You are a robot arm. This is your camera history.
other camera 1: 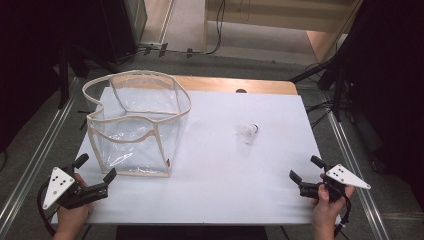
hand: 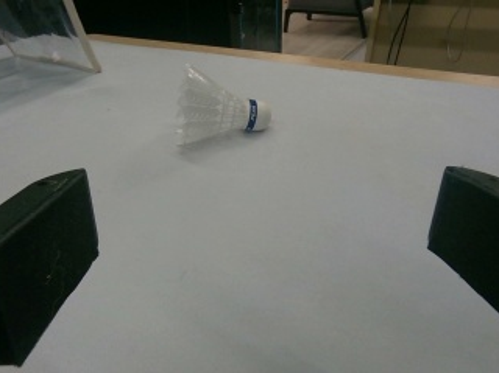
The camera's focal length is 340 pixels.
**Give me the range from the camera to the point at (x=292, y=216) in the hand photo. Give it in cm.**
20.8

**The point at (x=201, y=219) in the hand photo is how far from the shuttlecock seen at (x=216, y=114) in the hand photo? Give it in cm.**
10.3

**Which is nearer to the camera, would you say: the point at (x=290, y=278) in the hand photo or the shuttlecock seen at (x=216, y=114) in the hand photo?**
point at (x=290, y=278) in the hand photo

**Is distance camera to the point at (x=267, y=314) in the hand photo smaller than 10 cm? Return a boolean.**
False

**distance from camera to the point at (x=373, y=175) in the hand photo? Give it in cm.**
23.6

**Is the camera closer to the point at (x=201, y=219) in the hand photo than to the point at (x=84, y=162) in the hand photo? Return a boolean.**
True

